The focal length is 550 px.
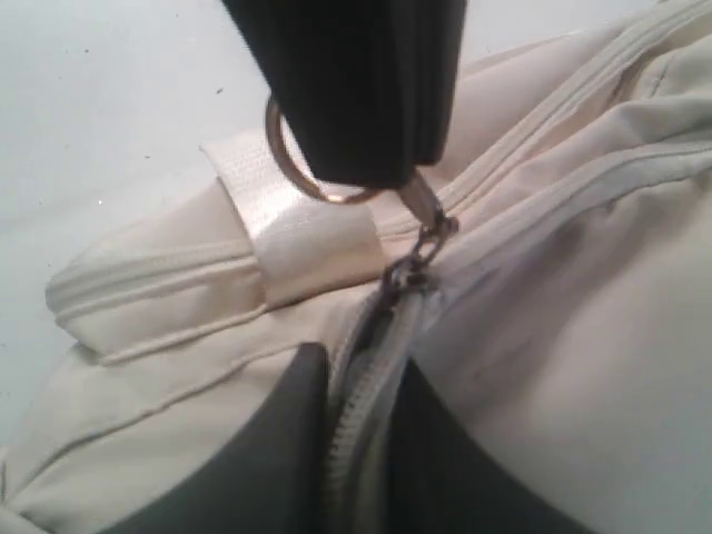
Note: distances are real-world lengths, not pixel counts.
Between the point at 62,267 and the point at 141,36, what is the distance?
16.1 cm

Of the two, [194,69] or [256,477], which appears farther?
[194,69]

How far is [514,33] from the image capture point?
390 mm

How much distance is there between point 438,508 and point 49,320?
278 millimetres

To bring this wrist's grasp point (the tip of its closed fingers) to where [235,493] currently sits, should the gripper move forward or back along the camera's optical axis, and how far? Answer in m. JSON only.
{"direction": "back", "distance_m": 0.055}

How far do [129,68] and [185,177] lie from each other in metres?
0.086

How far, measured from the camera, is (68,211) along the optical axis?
0.309 m

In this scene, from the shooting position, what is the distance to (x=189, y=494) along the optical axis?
0.217 ft

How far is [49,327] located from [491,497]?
0.915 feet

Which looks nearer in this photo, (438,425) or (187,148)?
(438,425)

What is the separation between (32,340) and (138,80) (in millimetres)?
167

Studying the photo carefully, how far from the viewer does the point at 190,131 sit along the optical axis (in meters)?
0.337

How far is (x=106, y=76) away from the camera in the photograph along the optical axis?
345 millimetres

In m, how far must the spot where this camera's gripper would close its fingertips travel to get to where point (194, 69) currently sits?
0.293

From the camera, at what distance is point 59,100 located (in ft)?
1.099

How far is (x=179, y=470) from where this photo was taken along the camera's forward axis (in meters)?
0.180

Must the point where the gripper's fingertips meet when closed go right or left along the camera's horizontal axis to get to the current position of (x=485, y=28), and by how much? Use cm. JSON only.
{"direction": "right", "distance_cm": 9.3}

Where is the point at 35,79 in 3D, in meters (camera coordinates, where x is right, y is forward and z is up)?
(-0.195, 0.338, 0.100)

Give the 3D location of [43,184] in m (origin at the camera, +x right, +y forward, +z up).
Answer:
(-0.176, 0.314, 0.033)

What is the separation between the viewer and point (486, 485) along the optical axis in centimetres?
7.0

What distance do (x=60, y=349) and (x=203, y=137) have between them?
14.3cm

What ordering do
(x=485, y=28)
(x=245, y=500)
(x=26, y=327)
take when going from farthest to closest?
(x=485, y=28) → (x=26, y=327) → (x=245, y=500)

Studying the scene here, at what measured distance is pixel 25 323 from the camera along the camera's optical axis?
0.933 ft

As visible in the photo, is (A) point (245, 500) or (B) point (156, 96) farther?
(B) point (156, 96)

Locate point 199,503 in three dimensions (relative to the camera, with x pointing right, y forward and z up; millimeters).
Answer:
(-18, 63, -30)

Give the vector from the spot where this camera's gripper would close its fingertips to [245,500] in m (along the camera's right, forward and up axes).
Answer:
(-0.012, -0.056, 0.002)

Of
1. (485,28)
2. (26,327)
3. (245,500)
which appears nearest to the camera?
(245,500)
